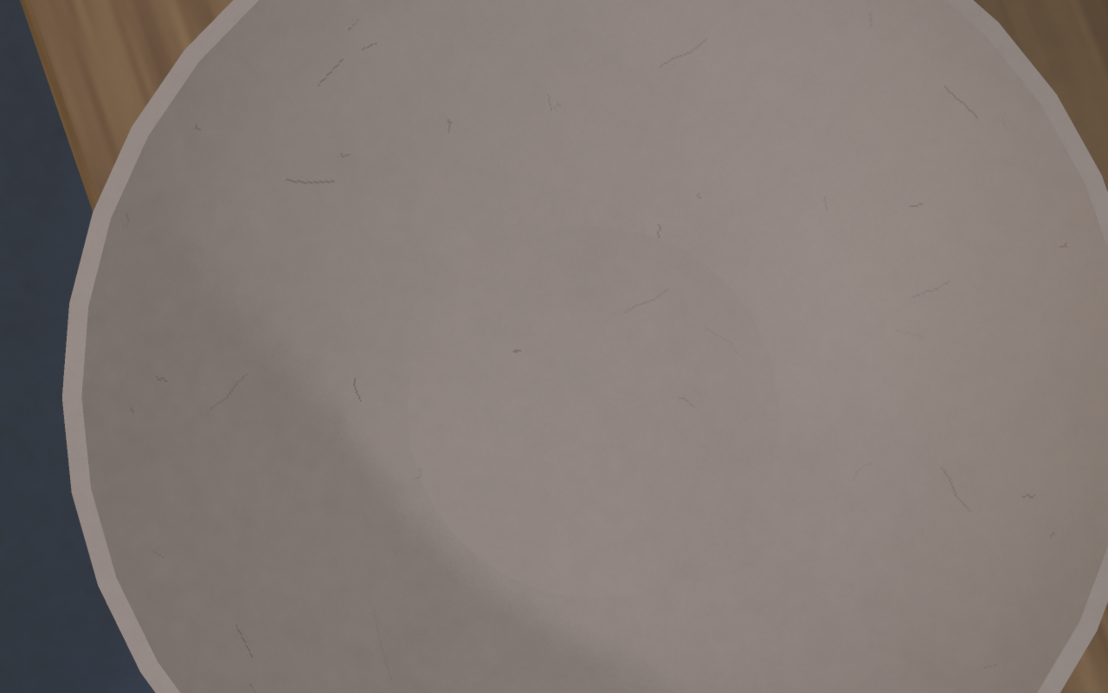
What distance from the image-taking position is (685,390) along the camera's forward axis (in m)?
0.369

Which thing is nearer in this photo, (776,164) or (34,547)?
(776,164)

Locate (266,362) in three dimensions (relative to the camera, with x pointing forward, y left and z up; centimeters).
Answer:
(35.5, 5.1, -0.3)

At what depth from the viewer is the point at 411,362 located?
1.207 ft

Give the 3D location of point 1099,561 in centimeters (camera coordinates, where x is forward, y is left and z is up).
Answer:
(31.3, -8.5, -3.3)

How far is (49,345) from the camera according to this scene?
121.5cm

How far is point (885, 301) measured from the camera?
1.189 feet

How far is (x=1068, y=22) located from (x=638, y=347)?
4.10 inches

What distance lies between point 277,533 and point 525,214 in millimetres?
74

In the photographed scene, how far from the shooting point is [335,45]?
0.342 metres

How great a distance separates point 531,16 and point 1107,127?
0.113m

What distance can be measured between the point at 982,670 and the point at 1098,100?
0.388 feet

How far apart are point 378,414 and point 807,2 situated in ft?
0.347

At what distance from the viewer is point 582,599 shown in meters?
0.363

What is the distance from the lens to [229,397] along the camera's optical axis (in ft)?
1.145

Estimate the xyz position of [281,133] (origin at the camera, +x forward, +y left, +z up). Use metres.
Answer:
(0.346, 0.047, 0.037)

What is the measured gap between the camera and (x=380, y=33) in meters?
0.346

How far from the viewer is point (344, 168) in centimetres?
35.8

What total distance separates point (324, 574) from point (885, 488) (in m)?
0.101
